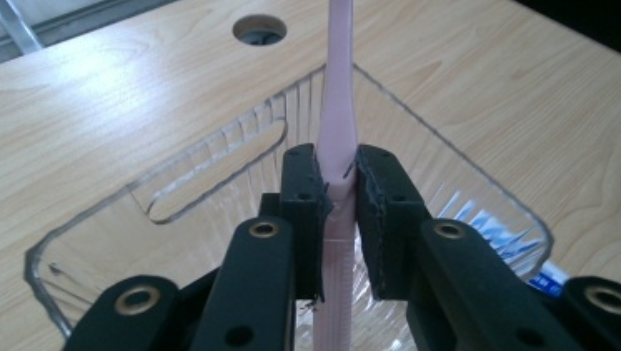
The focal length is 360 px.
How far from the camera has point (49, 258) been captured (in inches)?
3.29

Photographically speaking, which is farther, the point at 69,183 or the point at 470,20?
the point at 470,20

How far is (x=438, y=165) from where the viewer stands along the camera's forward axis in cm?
12.1

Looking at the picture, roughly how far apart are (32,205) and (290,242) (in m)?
0.22

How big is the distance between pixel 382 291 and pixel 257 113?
0.209 feet

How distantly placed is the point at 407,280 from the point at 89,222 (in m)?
0.08

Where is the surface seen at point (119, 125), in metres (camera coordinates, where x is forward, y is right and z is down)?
(0.255, -0.135, -0.035)

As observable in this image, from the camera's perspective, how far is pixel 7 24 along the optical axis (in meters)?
1.22

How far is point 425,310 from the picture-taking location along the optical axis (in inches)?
3.07

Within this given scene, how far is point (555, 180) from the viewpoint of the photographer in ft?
0.82

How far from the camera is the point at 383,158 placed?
0.335 feet

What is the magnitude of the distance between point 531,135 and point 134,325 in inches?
11.72

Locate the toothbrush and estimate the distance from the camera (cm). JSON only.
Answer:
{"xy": [337, 132], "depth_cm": 9.6}

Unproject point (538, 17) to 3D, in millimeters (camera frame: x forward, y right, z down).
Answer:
(372, 236, -164)

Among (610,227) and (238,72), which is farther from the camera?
(238,72)

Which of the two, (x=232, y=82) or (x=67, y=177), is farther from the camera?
(x=232, y=82)

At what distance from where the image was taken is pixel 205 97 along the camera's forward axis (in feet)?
0.91

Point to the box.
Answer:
[210,160]

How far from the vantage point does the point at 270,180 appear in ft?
0.44
